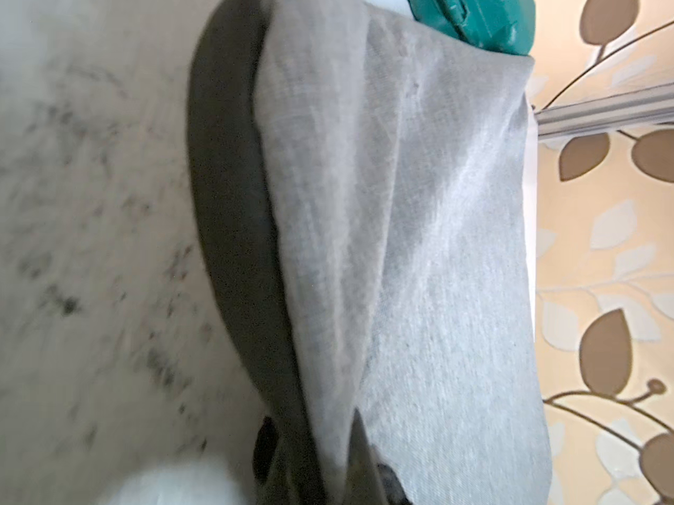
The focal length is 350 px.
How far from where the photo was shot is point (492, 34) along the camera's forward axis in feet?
0.674

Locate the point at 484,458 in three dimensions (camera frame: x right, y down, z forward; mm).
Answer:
(78, 102, 199)

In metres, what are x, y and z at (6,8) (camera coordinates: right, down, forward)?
(-0.068, -0.047, 0.067)

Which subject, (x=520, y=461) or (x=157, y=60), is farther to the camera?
(x=520, y=461)

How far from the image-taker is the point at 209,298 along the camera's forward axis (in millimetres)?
107

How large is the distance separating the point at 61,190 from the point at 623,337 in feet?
2.020

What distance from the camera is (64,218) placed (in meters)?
0.077

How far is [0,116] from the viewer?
0.220ft

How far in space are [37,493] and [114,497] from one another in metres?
0.017

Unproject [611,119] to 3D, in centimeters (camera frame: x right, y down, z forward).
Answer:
(40.0, -18.4, 51.9)

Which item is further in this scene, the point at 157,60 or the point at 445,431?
the point at 445,431

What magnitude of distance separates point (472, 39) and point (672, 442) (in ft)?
1.688

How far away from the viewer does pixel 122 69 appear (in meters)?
0.084

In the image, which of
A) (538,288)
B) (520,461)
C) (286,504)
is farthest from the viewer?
(538,288)

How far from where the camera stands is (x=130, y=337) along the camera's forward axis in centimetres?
8.9

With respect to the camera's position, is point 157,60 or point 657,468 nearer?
point 157,60

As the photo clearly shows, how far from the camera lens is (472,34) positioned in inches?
7.96

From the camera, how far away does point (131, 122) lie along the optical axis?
0.285 ft

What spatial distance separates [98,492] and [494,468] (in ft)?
0.658

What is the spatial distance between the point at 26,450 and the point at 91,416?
0.012m

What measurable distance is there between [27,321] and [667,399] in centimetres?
62.3

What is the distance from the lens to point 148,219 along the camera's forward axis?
9.2 cm

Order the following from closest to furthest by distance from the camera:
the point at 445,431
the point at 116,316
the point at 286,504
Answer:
the point at 286,504 < the point at 116,316 < the point at 445,431
